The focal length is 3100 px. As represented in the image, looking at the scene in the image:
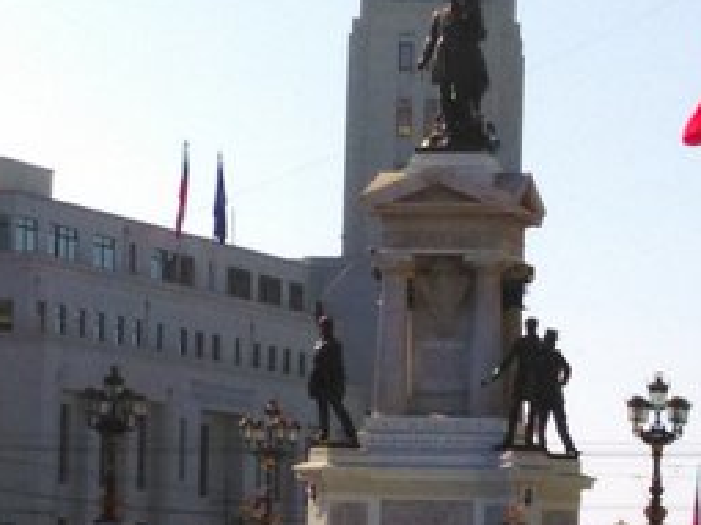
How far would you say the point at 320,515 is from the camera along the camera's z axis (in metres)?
58.4

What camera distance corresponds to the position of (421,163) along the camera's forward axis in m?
59.6

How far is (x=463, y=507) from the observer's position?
5690 cm

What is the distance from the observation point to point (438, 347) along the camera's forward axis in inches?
2325

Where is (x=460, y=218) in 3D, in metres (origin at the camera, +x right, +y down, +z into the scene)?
(2.08, -0.83, 58.67)

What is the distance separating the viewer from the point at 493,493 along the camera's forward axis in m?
56.8

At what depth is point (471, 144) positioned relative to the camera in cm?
6060

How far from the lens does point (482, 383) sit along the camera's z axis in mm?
58502

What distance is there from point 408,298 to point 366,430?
2746mm

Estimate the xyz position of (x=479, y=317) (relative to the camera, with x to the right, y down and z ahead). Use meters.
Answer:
(2.45, 1.04, 58.73)

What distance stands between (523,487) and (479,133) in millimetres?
7692

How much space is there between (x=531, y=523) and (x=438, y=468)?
2090mm

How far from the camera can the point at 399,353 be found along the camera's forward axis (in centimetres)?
5894

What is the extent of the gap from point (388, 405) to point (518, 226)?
422cm

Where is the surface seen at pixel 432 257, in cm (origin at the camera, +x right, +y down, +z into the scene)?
(156, -11, 5886)

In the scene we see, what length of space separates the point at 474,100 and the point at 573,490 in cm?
812

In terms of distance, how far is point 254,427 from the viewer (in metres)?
69.1

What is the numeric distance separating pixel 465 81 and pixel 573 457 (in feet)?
25.7
